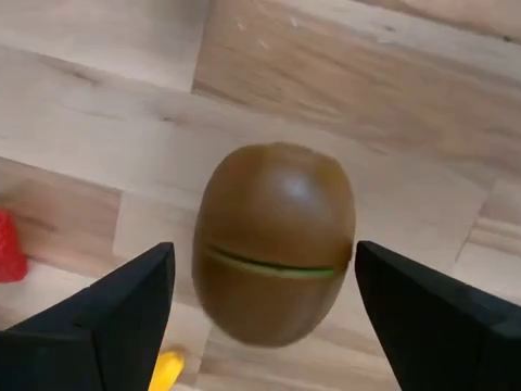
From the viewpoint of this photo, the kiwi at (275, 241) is ninety-seven millimetres away.
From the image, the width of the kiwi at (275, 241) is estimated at forty-eight millimetres.
